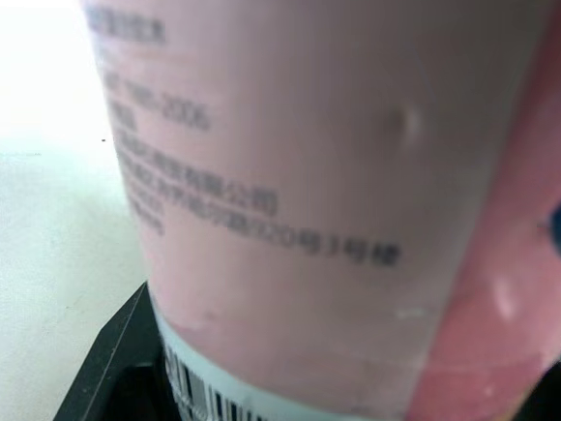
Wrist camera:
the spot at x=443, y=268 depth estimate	0.049m.
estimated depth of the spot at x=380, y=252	0.045m.
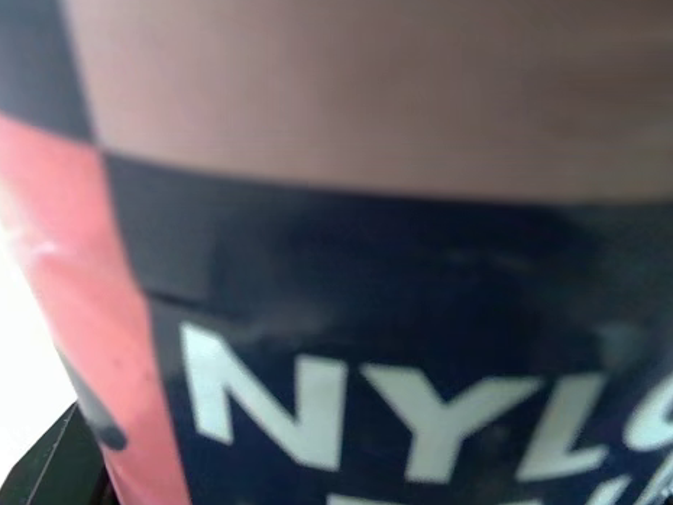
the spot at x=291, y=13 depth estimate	0.034m.
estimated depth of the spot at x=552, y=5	0.034m.
